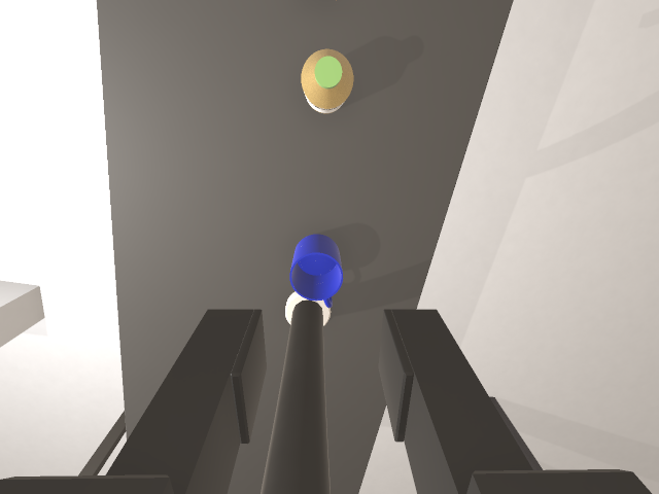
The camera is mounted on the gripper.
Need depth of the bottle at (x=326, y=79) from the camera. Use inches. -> 13.2 in
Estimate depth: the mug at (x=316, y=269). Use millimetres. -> 585 mm
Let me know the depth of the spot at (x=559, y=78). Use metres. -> 1.273 m
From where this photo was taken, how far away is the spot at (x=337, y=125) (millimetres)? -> 502 mm
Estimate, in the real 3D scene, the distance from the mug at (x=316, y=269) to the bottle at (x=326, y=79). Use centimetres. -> 33.7 cm
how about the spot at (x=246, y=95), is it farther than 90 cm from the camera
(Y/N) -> N
